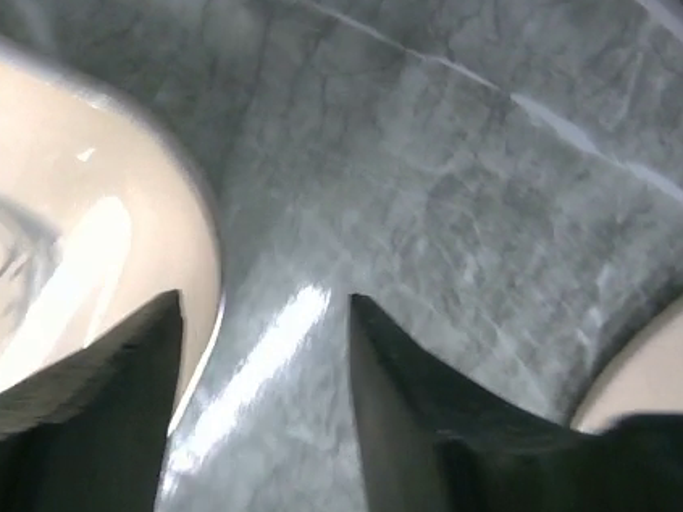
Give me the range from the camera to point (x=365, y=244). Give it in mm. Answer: 200 mm
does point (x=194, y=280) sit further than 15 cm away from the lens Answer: yes
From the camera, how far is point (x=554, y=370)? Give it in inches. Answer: 8.9 in
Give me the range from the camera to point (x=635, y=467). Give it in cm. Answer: 3.6 cm
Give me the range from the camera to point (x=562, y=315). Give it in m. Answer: 0.218 m
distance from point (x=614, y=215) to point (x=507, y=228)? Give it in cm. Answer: 3.4 cm
